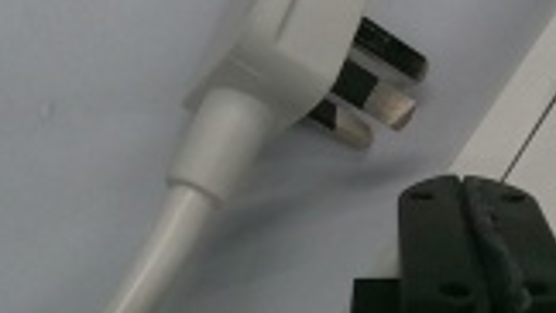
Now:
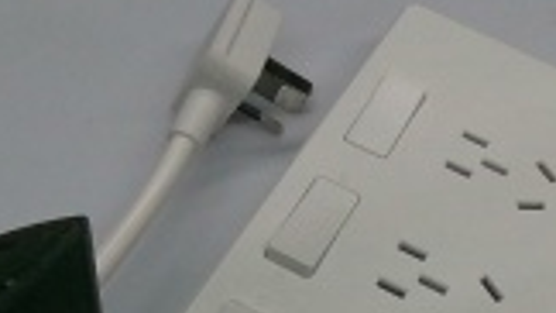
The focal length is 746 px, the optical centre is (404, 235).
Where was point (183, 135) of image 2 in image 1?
[192, 188]
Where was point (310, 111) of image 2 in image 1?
[422, 107]
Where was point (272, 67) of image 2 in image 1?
[361, 38]
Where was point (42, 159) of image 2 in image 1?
out of view
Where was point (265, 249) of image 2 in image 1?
out of view
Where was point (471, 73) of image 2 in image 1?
out of view
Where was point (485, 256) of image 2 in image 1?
out of view
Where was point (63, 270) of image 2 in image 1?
on the gripper
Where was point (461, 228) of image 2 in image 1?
out of view
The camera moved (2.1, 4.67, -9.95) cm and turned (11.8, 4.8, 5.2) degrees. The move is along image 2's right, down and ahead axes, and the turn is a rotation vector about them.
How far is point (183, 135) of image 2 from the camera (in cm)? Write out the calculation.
In image 1: (192, 188)
Lens distortion: small
Without the rotation = (192, 188) rotated by (-11.8, -4.8, -5.2) degrees = (123, 366)
Shift in y = 366 - 135 = 231 px
Pixels from centre = 366 - 235 = 131 px
Depth = (focal length × move down - pixels from centre × move ahead) / shift = (746 × 4.67 - 131 × (-9.95)) / 231 = (3483.82 - (-1303.45)) / 231 = 4787.27 / 231 = 20.7 cm
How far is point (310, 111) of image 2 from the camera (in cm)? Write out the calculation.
In image 1: (422, 107)
Lens distortion: small
Without the rotation = (422, 107) rotated by (-11.8, -4.8, -5.2) degrees = (355, 263)
Shift in y = 263 - 111 = 152 px
Pixels from centre = 263 - 235 = 28 px
Depth = (focal length × move down - pixels from centre × move ahead) / shift = (746 × 4.67 - 28 × (-9.95)) / 152 = (3483.82 - (-278.6)) / 152 = 3762.42 / 152 = 24.8 cm
